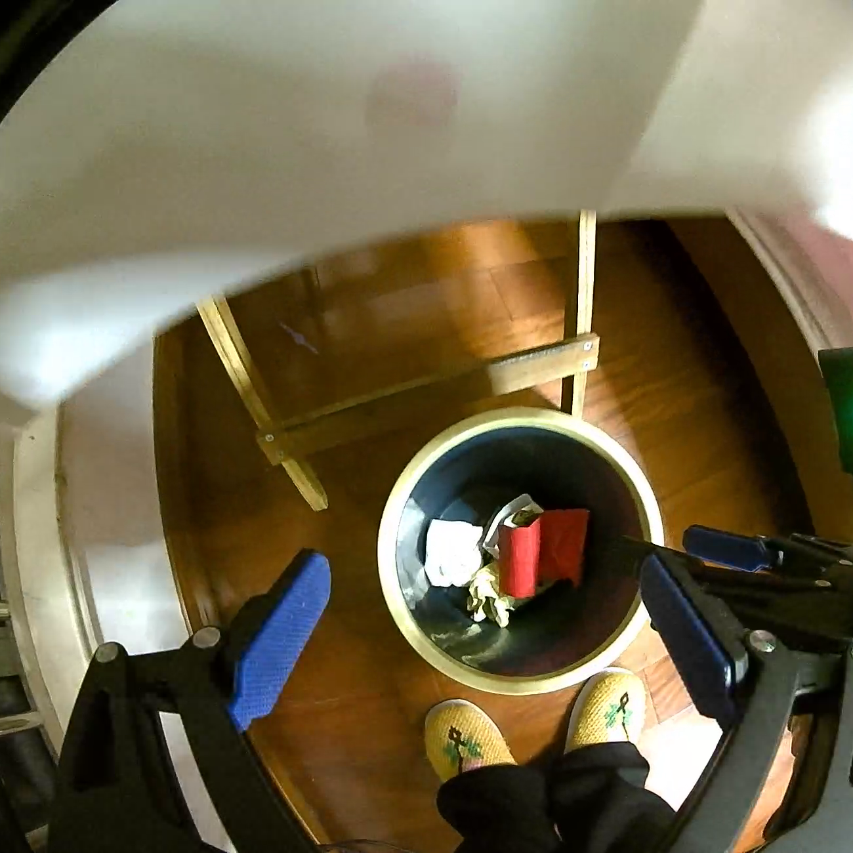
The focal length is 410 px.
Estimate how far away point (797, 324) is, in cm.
39.7
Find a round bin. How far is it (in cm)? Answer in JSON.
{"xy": [521, 678], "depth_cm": 28.5}
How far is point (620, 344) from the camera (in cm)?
65.4
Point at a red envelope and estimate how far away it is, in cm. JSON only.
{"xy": [544, 549], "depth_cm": 46.1}
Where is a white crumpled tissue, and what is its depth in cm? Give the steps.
Position in the image: (452, 551)
Edges: (453, 520), (453, 585)
Apparent size = 585 − 520 = 65 px
Actual size ≈ 8.2 cm
Depth = focal length × actual size ÷ apparent size = 410 × 8.2 ÷ 65 = 51.7 cm
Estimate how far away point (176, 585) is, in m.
0.420
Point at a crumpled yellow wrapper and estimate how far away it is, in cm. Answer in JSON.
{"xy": [489, 598], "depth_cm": 47.2}
